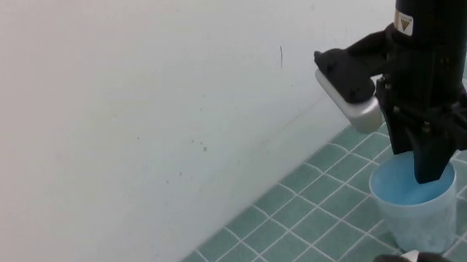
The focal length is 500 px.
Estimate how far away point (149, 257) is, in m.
0.632
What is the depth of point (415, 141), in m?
0.445
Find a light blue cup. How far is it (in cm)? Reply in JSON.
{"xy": [417, 211], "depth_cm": 46.6}
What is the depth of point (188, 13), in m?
0.558
